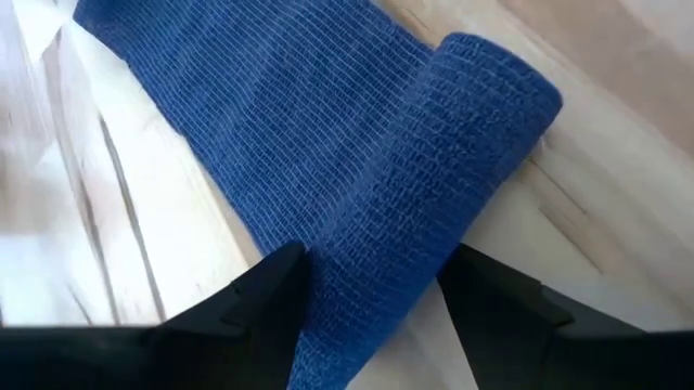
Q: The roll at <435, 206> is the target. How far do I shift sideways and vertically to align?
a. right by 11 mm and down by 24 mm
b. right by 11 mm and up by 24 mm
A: b
